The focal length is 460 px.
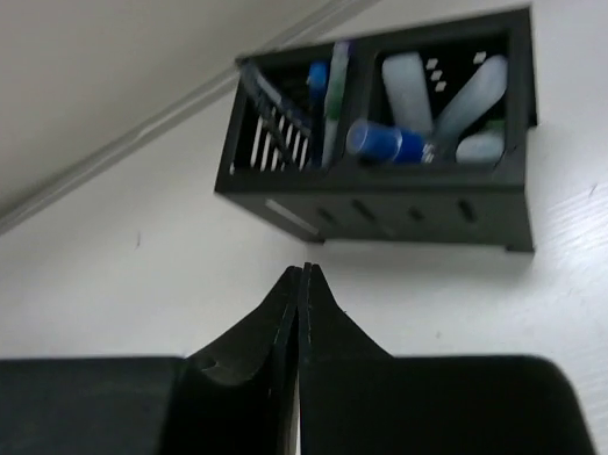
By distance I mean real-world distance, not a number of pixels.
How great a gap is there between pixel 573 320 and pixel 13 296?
620 millimetres

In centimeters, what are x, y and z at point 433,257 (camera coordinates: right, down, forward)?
(10.0, 2.3, 35.3)

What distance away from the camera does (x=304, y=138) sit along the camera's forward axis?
0.352 m

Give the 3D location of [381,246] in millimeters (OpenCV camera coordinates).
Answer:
(64, 16, 375)

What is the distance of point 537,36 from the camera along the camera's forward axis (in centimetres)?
36.5

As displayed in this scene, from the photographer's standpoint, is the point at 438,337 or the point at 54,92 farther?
the point at 54,92

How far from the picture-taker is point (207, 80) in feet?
1.821

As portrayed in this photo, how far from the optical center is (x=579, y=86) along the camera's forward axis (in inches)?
13.27

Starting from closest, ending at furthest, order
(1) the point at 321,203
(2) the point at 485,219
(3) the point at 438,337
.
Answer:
(2) the point at 485,219 < (1) the point at 321,203 < (3) the point at 438,337

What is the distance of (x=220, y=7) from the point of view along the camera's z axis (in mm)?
470

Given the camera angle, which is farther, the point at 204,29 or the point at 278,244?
the point at 204,29

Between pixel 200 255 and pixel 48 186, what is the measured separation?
323 millimetres

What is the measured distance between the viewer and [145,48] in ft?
1.611

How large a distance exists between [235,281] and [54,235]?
29.9 cm

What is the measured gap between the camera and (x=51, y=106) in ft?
1.735

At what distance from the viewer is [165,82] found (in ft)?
1.786

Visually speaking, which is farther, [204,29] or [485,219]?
[204,29]

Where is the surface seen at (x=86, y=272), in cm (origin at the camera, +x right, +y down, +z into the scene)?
(-25.0, 5.1, 53.8)

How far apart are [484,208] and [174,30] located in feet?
1.268

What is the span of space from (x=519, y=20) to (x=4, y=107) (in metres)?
0.524

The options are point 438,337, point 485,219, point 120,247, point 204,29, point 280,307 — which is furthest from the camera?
point 120,247

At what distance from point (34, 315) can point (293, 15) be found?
1.528 ft

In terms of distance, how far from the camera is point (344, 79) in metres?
0.273
